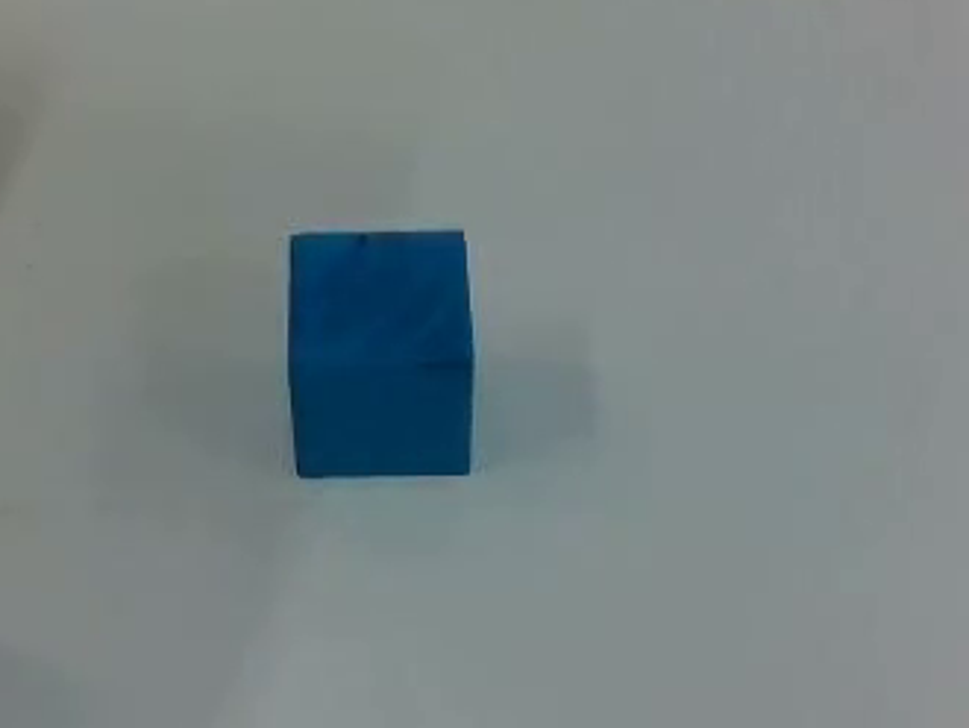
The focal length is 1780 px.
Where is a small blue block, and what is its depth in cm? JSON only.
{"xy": [377, 300], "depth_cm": 48.1}
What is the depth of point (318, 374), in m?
0.470
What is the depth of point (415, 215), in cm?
57.5
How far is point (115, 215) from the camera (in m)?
0.583
